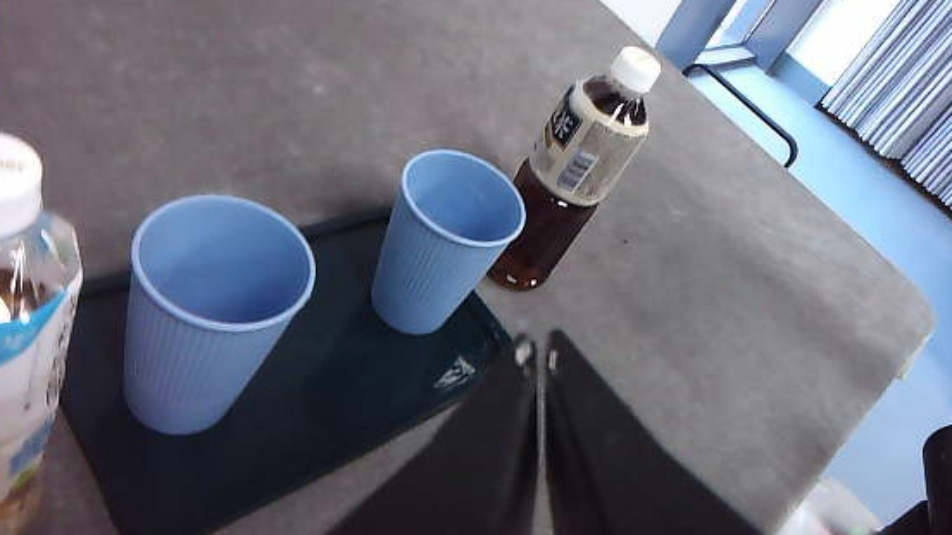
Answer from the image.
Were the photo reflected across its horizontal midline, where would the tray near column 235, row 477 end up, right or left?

left

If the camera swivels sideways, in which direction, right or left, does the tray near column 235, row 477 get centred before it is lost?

left

